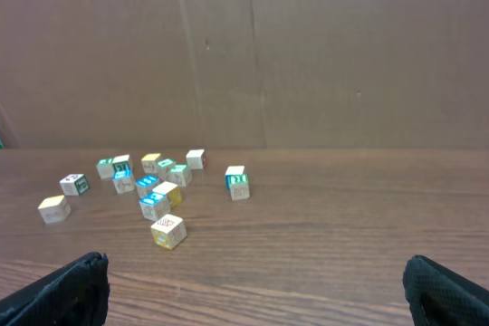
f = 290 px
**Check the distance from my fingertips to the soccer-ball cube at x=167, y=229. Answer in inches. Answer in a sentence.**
The gap is 12.3 inches.

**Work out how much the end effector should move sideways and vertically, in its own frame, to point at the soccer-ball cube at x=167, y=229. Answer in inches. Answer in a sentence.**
Move the gripper 4.9 inches to the left and 6.4 inches down.

